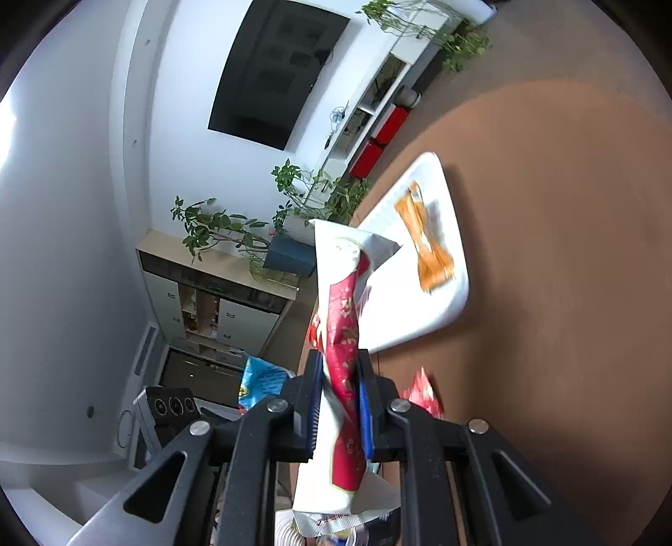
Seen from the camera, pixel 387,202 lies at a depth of 30.9 cm.
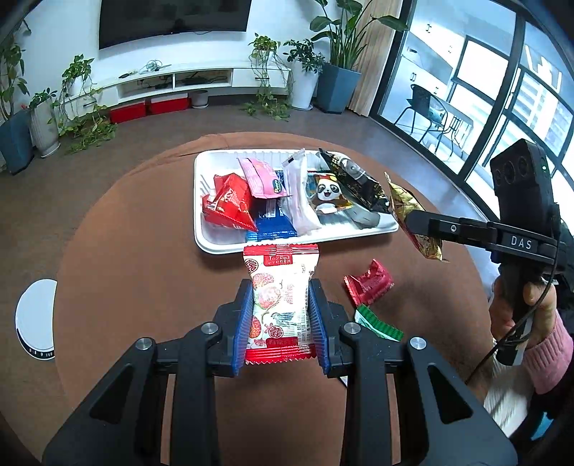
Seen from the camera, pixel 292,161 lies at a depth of 26.3 cm.
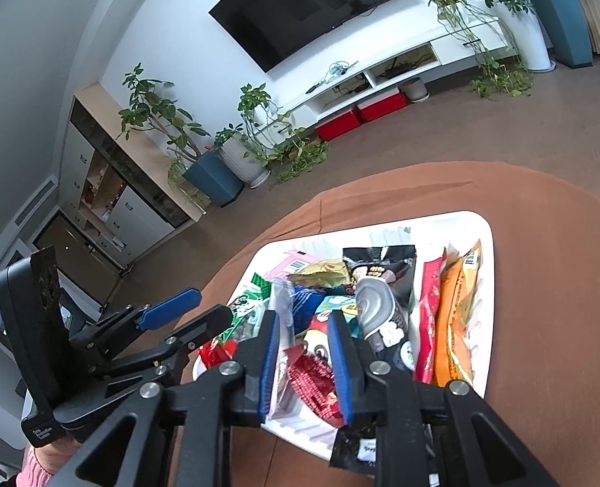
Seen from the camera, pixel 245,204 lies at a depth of 209.5 cm.
